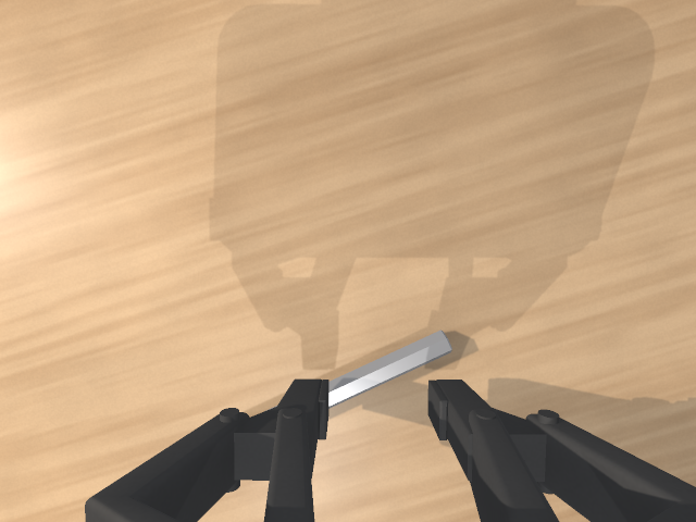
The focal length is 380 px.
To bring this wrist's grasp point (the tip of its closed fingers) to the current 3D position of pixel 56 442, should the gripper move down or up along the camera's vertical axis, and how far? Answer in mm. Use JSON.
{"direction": "down", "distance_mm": 22}

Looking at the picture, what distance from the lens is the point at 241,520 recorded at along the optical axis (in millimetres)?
138

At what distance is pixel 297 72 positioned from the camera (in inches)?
5.16

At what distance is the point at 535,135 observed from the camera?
0.133 meters

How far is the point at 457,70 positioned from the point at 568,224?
67 millimetres

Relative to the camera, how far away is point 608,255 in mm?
135

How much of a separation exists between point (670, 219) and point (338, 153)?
0.396 ft

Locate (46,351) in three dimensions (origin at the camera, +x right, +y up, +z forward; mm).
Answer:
(-108, -32, 135)

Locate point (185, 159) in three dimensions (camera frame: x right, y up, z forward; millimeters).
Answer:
(-57, 36, 132)

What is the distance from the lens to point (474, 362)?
0.447 feet

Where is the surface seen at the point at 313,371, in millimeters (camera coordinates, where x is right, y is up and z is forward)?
(-12, -40, 136)

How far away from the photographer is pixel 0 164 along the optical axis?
0.432 feet

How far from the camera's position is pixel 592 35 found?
0.131 metres

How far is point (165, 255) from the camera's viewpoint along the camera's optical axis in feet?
0.438

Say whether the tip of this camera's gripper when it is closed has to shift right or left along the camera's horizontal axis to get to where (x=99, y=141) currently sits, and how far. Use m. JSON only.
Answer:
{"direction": "left", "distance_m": 0.097}

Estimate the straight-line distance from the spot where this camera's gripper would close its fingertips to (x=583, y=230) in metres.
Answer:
0.093

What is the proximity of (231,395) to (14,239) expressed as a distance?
0.094 m

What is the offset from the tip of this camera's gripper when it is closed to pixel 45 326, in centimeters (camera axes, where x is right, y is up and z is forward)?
(-11.8, 2.0, 1.4)

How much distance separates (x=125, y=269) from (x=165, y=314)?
21 millimetres

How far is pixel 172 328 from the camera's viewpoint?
0.442 ft

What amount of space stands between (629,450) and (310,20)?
0.192 m

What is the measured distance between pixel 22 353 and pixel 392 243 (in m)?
0.138
